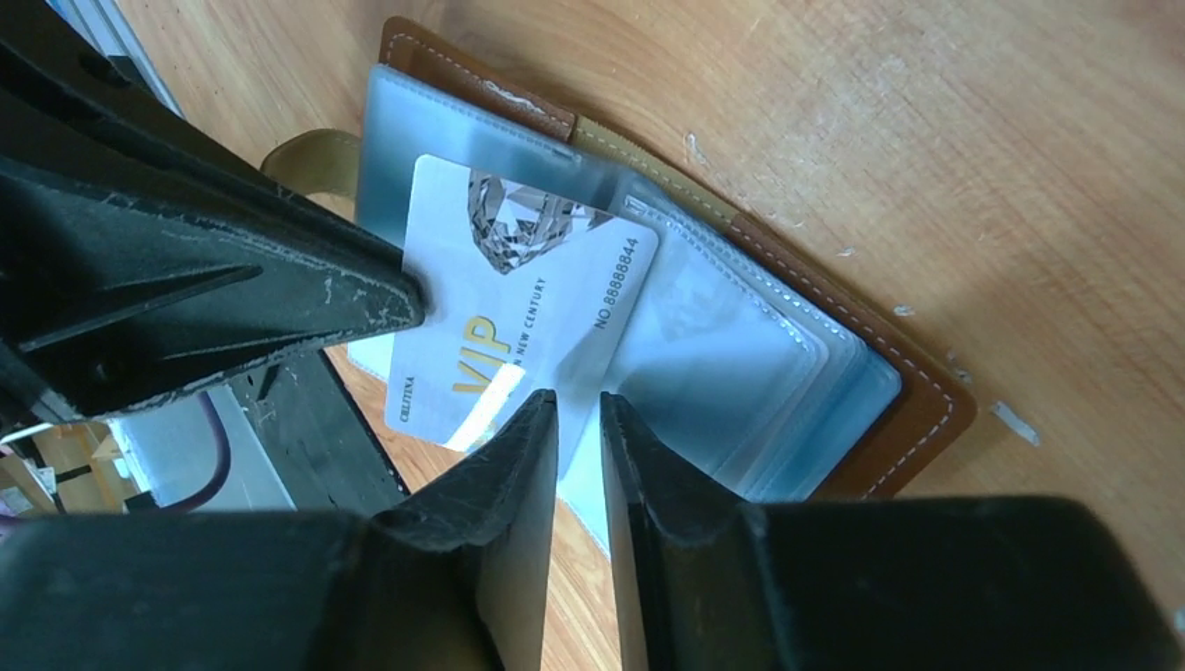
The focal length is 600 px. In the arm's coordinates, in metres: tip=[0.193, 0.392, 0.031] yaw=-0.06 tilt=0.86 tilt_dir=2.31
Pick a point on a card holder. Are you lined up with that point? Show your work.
Card holder: pixel (927, 415)
Where the gripper would land if it went straight down: (576, 397)
Gap right in the picture ≈ 0.077 m
Gap up in the picture ≈ 0.015 m (as if seen from straight overhead; perspective puts the point's pixel below the landing spot)
Picture right, in the arm's axes = (cos(yaw), sin(yaw)) = (cos(-0.06), sin(-0.06)) = (0.998, -0.060)
Picture up, in the arm's axes = (-sin(yaw), cos(yaw)) = (0.060, 0.998)
Move = gap right × picture right + gap up × picture up = 0.077 × (0.998, -0.060) + 0.015 × (0.060, 0.998) = (0.078, 0.010) m
New position = tip + move = (0.193, 0.392) + (0.078, 0.010) = (0.271, 0.402) m
Distance to move = √(0.078² + 0.010²) = 0.079 m
Lined up (within 0.02 m)? 0.079 ≥ 0.02, so no
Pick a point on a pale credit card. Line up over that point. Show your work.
Pale credit card: pixel (528, 264)
Where the gripper would land if it went straight down: (576, 397)
Gap right in the picture ≈ -0.004 m
Gap up in the picture ≈ 0.036 m
Picture right, in the arm's axes = (cos(yaw), sin(yaw)) = (cos(-0.06), sin(-0.06)) = (0.998, -0.060)
Picture up, in the arm's axes = (-sin(yaw), cos(yaw)) = (0.060, 0.998)
Move = gap right × picture right + gap up × picture up = -0.004 × (0.998, -0.060) + 0.036 × (0.060, 0.998) = (-0.002, 0.036) m
New position = tip + move = (0.193, 0.392) + (-0.002, 0.036) = (0.191, 0.428) m
Distance to move = √((-0.002)² + 0.036²) = 0.036 m
Lined up to begin with (within 0.02 m)? 0.036 ≥ 0.02, so no
